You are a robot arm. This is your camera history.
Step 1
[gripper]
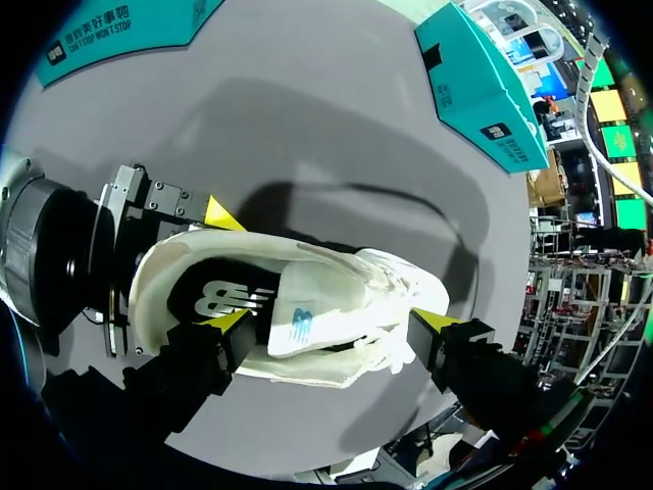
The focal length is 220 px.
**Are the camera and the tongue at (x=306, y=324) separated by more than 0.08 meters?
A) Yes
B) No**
A

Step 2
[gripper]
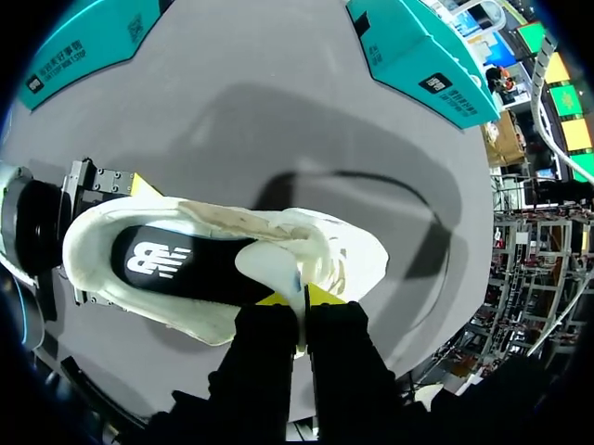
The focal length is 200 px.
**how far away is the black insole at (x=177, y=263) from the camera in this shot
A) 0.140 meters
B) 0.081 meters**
A

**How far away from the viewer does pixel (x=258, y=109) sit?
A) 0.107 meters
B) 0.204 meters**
B

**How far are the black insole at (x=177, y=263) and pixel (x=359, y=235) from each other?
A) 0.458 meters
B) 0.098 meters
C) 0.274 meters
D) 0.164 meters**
D

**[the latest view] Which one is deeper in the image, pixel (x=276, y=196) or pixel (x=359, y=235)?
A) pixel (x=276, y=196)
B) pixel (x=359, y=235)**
A

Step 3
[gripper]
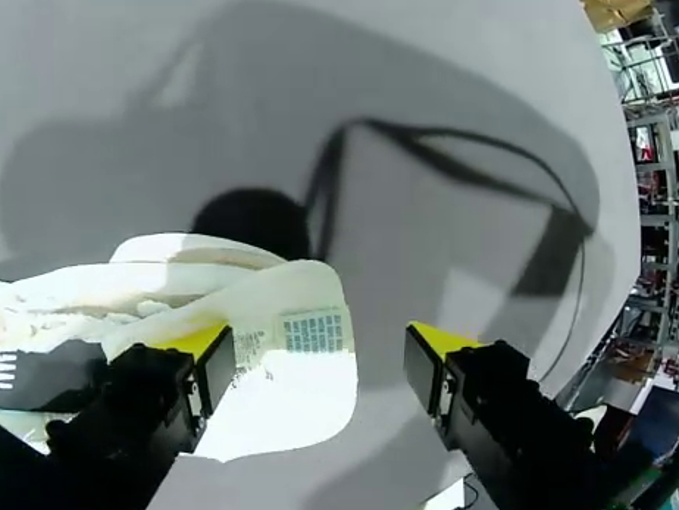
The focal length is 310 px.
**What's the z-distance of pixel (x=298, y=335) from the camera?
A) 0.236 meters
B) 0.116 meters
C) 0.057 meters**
B

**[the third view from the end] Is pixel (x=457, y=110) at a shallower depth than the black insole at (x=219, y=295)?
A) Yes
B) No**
B

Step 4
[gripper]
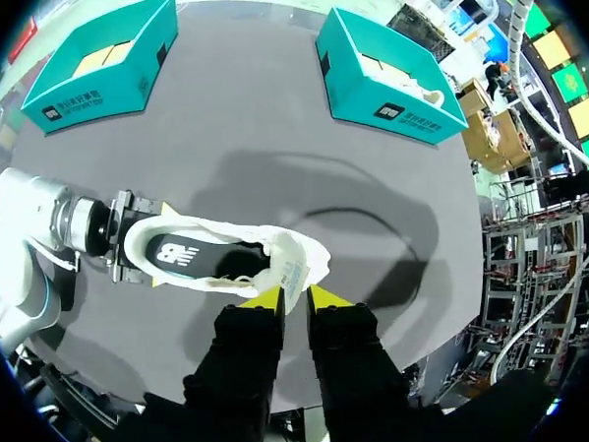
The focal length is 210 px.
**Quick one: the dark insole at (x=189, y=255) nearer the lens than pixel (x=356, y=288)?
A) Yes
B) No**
A

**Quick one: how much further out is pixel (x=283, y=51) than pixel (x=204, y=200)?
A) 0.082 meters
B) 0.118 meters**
A

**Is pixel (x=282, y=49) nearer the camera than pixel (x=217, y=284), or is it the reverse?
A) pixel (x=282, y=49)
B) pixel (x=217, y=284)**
B

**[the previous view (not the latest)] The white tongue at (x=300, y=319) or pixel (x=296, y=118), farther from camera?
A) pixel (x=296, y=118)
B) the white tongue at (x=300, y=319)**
A

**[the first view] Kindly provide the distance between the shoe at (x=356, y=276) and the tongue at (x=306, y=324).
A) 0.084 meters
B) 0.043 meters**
B

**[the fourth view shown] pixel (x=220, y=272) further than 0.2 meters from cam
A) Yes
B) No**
A

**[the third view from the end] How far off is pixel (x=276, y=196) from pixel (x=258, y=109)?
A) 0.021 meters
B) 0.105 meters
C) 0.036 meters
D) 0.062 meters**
B

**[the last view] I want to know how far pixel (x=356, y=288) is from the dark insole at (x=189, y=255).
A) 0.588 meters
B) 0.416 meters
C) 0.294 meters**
C

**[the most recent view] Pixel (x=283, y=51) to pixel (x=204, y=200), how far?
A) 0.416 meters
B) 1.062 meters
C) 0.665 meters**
A

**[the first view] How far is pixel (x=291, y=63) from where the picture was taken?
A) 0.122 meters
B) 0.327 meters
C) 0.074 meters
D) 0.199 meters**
D

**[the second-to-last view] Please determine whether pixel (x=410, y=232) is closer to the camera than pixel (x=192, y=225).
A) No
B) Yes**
A

